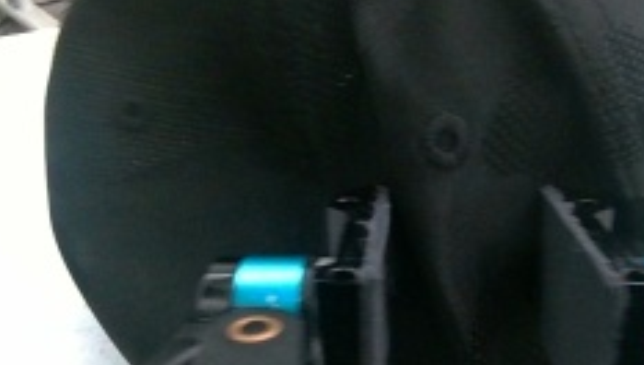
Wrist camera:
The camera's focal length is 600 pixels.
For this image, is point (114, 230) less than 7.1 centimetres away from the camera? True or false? False.
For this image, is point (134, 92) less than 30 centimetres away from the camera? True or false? True.
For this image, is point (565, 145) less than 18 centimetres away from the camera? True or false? True.
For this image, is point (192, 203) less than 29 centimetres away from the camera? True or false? True.
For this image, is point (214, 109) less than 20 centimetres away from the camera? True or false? True.
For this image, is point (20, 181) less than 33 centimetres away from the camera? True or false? True.
